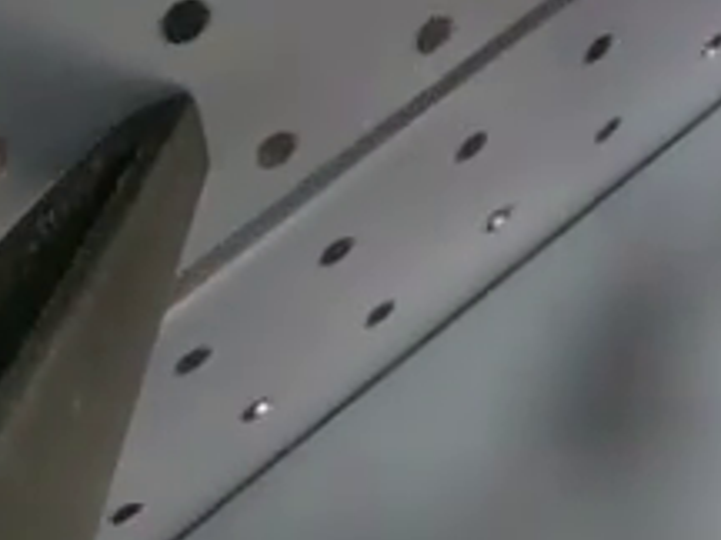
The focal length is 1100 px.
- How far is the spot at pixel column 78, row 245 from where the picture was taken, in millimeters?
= 107
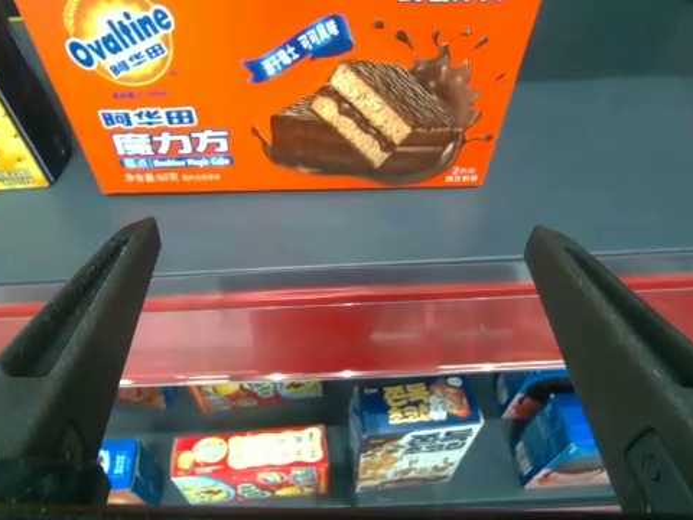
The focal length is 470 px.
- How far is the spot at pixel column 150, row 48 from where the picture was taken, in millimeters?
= 165
